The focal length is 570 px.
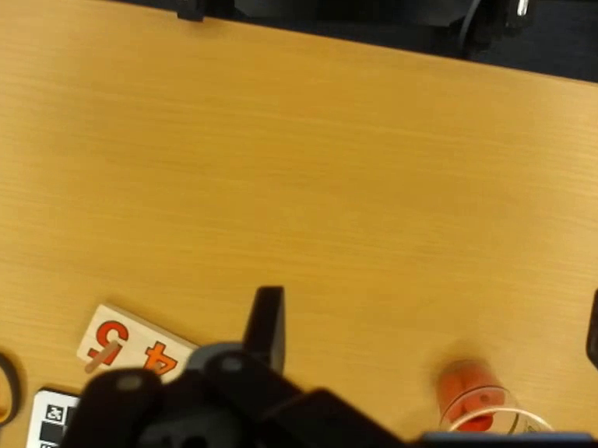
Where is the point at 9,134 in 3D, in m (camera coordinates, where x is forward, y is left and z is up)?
(0.475, 0.232, 0.072)

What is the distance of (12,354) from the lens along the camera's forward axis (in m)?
0.527

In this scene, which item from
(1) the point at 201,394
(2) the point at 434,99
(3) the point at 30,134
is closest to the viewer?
(1) the point at 201,394

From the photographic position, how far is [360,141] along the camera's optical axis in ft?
1.485

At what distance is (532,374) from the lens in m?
0.493

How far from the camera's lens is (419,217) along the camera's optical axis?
0.465m

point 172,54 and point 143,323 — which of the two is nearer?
point 172,54

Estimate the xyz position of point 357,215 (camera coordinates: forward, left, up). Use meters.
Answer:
(0.469, -0.048, 0.007)

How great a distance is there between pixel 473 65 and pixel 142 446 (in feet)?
1.324

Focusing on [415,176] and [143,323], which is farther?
[143,323]

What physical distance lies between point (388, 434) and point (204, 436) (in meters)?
0.043

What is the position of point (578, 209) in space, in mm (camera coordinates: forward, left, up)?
(452, -227, 12)

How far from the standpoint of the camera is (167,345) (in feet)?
1.634

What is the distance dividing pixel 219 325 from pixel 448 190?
0.228 meters

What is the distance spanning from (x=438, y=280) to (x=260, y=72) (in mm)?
224

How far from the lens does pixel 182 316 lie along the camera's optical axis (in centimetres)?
50.5

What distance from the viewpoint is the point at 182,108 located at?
0.458 meters

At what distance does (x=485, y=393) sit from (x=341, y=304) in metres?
0.137

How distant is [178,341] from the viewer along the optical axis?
0.500m

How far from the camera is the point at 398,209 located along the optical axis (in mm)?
464

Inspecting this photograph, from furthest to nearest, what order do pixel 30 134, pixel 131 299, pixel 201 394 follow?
pixel 131 299
pixel 30 134
pixel 201 394

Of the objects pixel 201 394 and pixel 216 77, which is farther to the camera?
pixel 216 77

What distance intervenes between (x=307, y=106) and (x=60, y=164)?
207 millimetres
